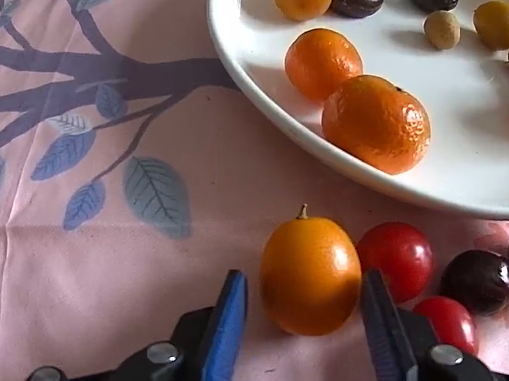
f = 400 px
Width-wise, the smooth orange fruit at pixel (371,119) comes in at 43 mm.
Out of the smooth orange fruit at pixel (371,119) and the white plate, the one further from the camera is the white plate.
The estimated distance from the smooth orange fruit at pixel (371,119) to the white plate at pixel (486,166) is 86 mm.
